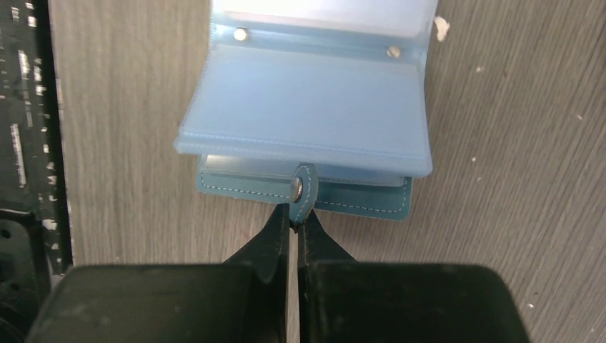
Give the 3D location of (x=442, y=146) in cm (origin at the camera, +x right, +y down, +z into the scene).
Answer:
(7.4, -1.5, 16.0)

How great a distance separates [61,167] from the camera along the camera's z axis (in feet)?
0.600

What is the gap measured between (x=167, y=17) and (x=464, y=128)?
0.158 meters

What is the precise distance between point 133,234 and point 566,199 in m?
0.249

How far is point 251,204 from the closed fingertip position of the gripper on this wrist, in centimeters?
3.8

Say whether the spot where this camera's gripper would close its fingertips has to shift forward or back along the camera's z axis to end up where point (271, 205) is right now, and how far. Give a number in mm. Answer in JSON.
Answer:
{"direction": "forward", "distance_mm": 29}

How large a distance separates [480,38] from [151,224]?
0.669ft

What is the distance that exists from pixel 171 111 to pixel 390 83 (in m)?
0.113

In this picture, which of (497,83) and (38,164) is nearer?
(497,83)

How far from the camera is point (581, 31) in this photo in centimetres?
13.9

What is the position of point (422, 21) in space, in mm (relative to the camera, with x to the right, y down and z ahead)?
(55, -69, 137)

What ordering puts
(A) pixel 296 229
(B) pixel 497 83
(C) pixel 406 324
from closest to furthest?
(C) pixel 406 324
(A) pixel 296 229
(B) pixel 497 83

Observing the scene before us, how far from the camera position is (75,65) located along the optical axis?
16.1 centimetres

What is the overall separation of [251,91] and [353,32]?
5.4 cm

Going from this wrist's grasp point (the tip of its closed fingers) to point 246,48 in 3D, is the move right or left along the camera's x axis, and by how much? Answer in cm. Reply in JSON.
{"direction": "left", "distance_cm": 2.1}

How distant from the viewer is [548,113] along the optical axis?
15.1 cm

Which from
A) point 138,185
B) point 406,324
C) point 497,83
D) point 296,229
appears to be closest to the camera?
point 406,324

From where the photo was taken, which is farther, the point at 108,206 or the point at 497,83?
the point at 108,206

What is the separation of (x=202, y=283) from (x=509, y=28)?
171mm

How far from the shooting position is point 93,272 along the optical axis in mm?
33

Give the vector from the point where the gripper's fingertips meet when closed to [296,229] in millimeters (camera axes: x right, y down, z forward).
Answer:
(2, 2, -33)

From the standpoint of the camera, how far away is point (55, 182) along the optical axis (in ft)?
0.609

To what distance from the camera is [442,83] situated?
0.493 ft

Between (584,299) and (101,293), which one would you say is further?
(584,299)

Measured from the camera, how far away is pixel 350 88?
0.423 feet

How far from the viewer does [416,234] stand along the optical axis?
177 mm

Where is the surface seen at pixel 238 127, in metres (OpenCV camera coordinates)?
(-0.023, -0.018, 0.115)
